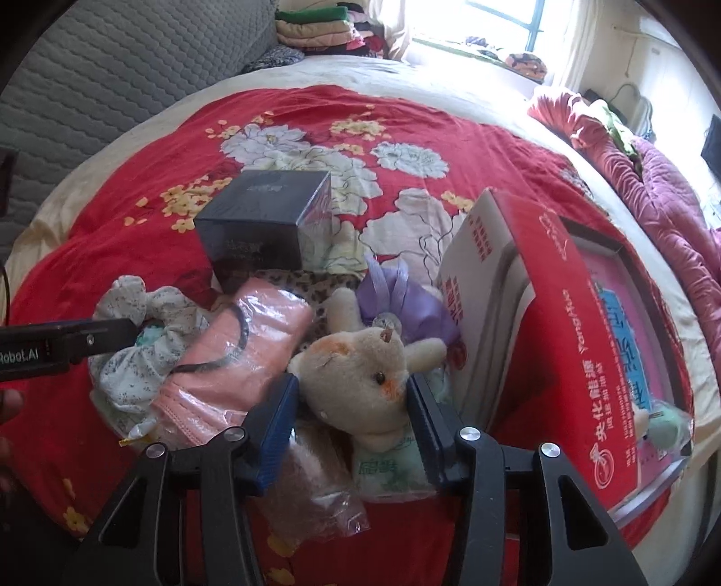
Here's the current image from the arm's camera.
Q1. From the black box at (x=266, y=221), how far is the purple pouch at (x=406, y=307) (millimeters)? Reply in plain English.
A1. Straight-line distance, the black box at (x=266, y=221) to the purple pouch at (x=406, y=307): 90 millimeters.

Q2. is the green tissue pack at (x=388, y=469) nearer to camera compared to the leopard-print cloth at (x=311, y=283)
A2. Yes

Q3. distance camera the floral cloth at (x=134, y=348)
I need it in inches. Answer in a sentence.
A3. The distance from the camera to the floral cloth at (x=134, y=348) is 4.8 inches.

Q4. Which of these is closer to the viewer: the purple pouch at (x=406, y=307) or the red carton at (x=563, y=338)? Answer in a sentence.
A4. Looking at the purple pouch at (x=406, y=307) and the red carton at (x=563, y=338), what sits nearer the lens is the red carton.

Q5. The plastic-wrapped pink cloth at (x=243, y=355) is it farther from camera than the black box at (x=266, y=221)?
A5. No

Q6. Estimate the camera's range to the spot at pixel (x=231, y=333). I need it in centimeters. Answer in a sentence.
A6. In camera coordinates, the spot at pixel (x=231, y=333) has a depth of 11.6 centimeters.

